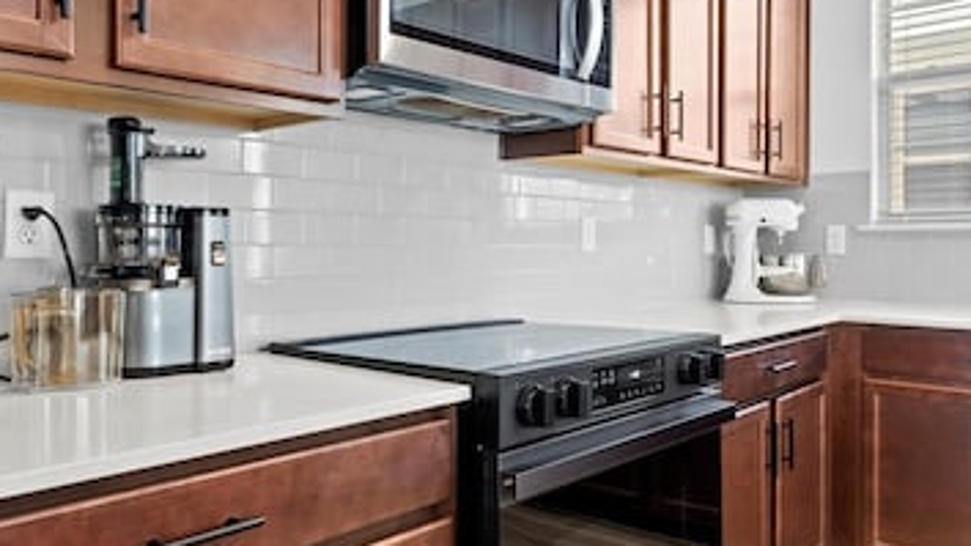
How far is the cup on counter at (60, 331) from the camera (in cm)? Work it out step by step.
Opposite edges: (10, 337), (123, 337)
Real size: about 18.6 cm
Size in the image = 123 - 10 = 113 px
Focal length: about 860 px
Distance from the camera = focal length * real size / size in the image = 860 * 18.6 / 113 = 141.6 cm
